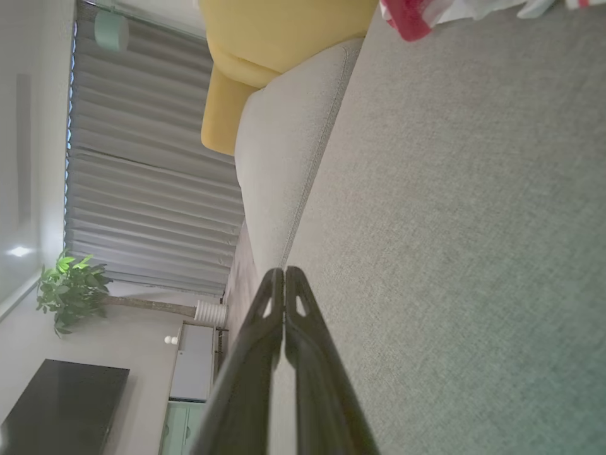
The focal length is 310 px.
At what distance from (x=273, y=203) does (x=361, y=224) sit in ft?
1.49

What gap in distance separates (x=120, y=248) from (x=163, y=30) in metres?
2.40

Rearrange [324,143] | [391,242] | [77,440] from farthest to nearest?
[77,440]
[324,143]
[391,242]

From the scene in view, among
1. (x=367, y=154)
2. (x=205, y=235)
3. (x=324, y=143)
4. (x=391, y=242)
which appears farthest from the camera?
(x=205, y=235)

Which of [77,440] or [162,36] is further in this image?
[162,36]

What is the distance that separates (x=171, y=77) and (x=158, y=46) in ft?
0.95

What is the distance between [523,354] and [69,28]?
3.98 meters

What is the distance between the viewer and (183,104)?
3294 millimetres

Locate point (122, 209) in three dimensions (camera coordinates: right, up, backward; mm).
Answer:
(-2095, 212, -3487)

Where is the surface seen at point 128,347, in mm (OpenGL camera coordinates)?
(-1725, -1180, -2869)

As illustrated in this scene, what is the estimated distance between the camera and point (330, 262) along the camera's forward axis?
0.923 ft

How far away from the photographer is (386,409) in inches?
6.87

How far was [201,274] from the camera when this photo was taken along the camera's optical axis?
396.1 cm

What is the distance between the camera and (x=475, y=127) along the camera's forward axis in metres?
0.17

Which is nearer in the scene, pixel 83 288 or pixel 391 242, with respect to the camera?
pixel 391 242

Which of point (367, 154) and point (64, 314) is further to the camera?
point (64, 314)

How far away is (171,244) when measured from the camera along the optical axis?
3750 mm

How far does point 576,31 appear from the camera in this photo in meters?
0.13

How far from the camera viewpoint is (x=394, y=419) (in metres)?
0.17

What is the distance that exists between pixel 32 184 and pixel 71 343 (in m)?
1.70

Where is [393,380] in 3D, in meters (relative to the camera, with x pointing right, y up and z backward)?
(0.052, -0.088, -0.175)

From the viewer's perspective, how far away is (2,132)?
2.55m

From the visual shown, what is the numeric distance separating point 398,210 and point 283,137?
0.55 m
